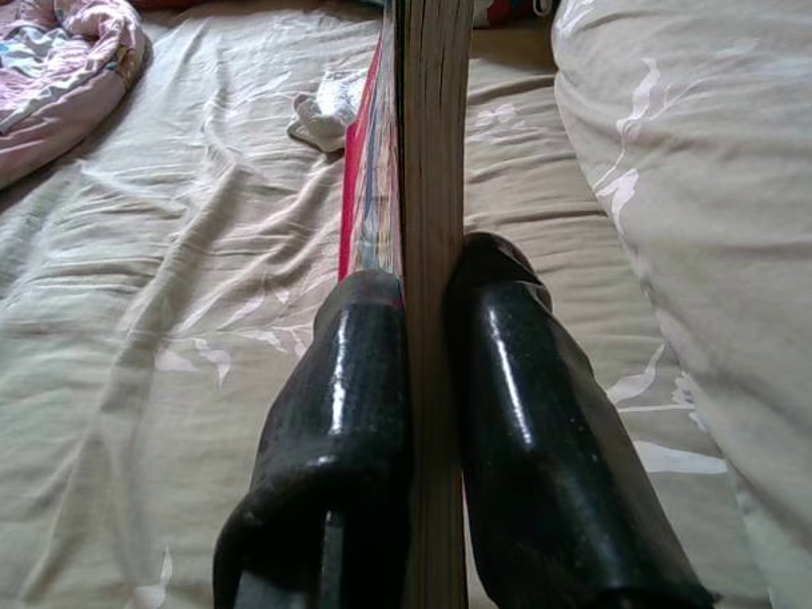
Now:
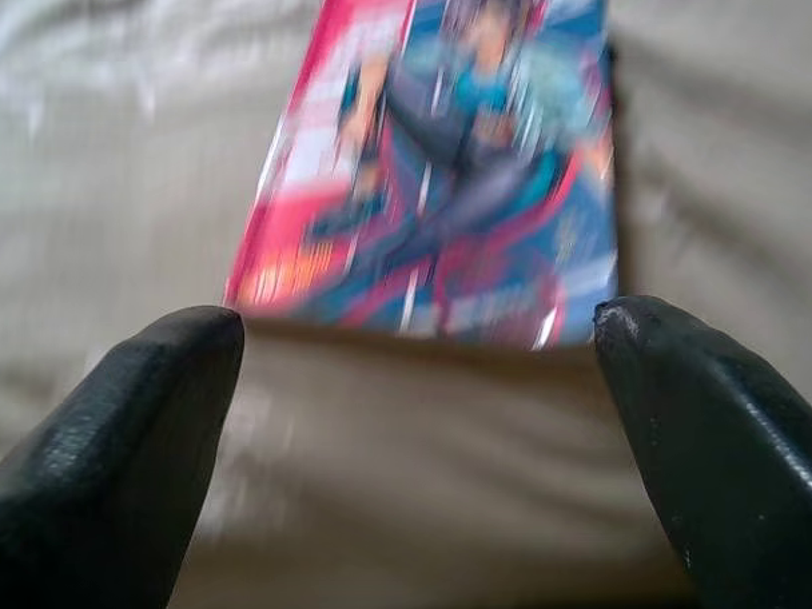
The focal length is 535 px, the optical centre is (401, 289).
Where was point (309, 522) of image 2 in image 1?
out of view
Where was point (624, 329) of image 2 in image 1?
on the gripper
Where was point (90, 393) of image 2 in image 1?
on the gripper
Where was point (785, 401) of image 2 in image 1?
on the gripper
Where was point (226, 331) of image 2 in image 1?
on the gripper
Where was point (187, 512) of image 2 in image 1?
on the gripper
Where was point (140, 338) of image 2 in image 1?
on the gripper
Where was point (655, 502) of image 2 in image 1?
on the gripper
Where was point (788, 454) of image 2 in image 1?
on the gripper
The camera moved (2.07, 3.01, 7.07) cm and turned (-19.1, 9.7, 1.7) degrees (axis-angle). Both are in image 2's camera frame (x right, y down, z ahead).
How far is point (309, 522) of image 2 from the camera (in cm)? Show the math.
Same point in image 1: out of view, so can't triangulate
Depth by eye ~ 15.6 cm
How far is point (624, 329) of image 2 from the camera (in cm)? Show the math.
Same point in image 1: it moves with the camera, so can't triangulate
Depth by eye ~ 9.0 cm
